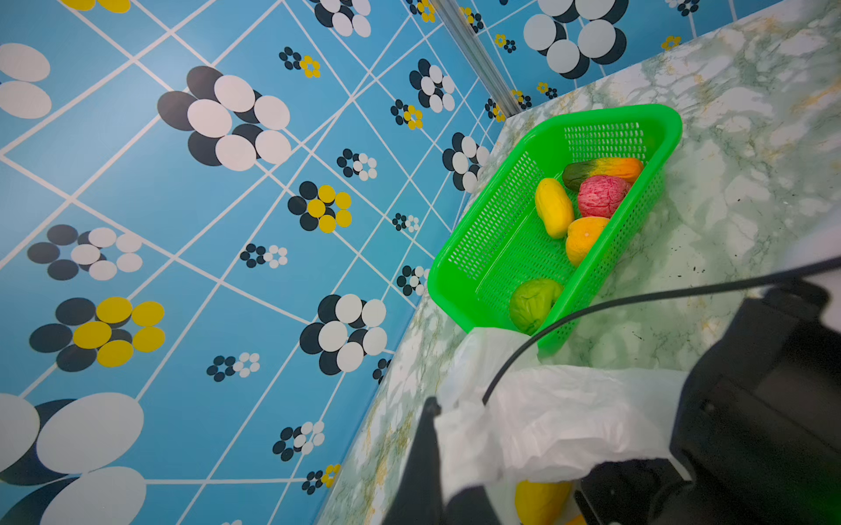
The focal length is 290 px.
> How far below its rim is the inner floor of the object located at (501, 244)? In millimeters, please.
approx. 92 mm
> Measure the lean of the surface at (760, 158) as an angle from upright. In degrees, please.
approx. 90°
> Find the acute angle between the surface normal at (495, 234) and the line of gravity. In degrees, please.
approx. 80°
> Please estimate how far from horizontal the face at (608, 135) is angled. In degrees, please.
approx. 77°
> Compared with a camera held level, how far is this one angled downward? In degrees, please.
approx. 30°
